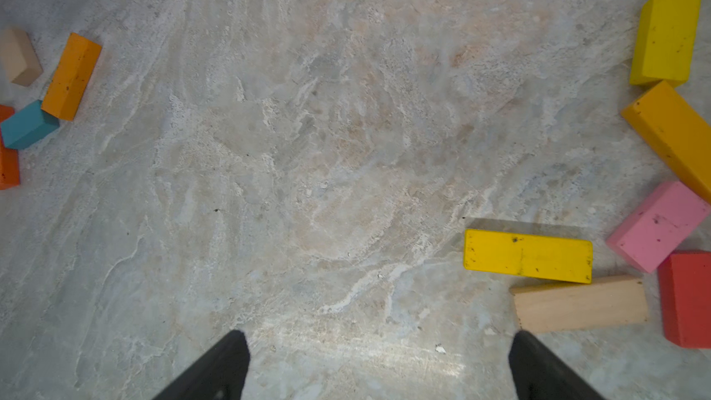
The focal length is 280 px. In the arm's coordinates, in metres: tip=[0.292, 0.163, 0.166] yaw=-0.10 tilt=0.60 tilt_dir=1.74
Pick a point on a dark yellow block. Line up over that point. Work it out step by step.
Dark yellow block: at (80, 53)
Going straight down, the gripper lands at: (414, 269)
Error right in the picture ~ -0.357 m
Error up in the picture ~ 0.205 m
Picture right, in the arm's axes = (cos(yaw), sin(yaw)) = (cos(-0.10), sin(-0.10)) = (0.995, -0.100)
Picture up, in the arm's axes = (-sin(yaw), cos(yaw)) = (0.100, 0.995)
Move = error right * picture right + error up * picture up = -0.357 * (0.995, -0.100) + 0.205 * (0.100, 0.995) = (-0.335, 0.240) m
Goal = tip + move = (0.292, 0.163) + (-0.335, 0.240) = (-0.043, 0.403) m
Distance to move = sqrt((-0.335)**2 + 0.240**2) = 0.412 m
Lined up already (within 0.02 m)? 0.412 >= 0.02, so no
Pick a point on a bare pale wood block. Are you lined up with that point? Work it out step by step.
Bare pale wood block: at (553, 307)
Going straight down, the gripper lands at: (414, 269)
Error right in the picture ~ 0.107 m
Error up in the picture ~ -0.020 m
Picture right, in the arm's axes = (cos(yaw), sin(yaw)) = (cos(-0.10), sin(-0.10)) = (0.995, -0.100)
Picture up, in the arm's axes = (-sin(yaw), cos(yaw)) = (0.100, 0.995)
Move = error right * picture right + error up * picture up = 0.107 * (0.995, -0.100) + (-0.020) * (0.100, 0.995) = (0.104, -0.031) m
Goal = tip + move = (0.292, 0.163) + (0.104, -0.031) = (0.396, 0.132) m
Distance to move = sqrt(0.104**2 + (-0.031)**2) = 0.109 m
Lined up (within 0.02 m)? 0.109 >= 0.02, so no
